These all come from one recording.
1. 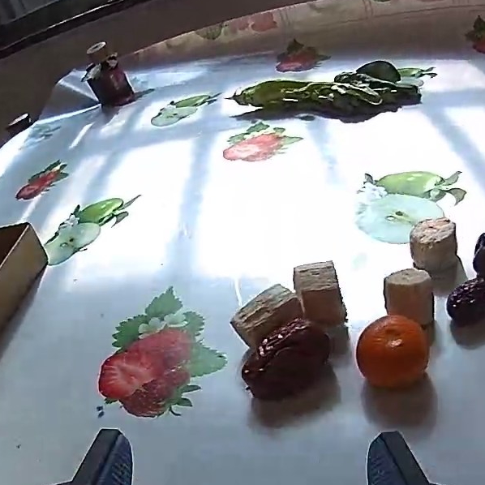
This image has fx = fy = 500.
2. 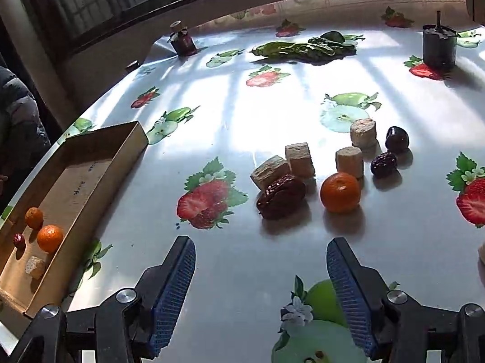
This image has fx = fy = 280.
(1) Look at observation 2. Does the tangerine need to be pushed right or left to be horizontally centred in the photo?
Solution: left
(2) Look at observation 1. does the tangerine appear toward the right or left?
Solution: right
